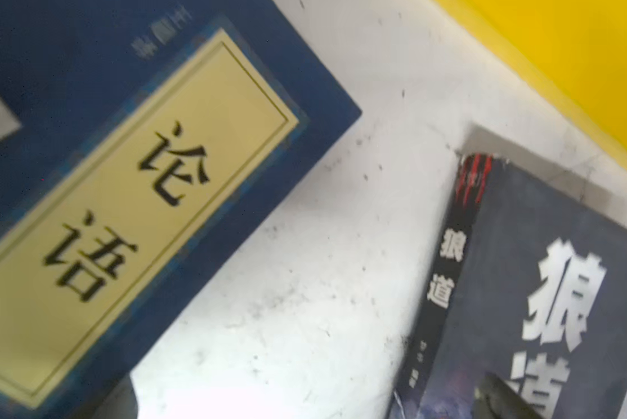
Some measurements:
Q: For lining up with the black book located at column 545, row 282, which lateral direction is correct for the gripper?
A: right
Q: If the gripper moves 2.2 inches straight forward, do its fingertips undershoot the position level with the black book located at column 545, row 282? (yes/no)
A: yes
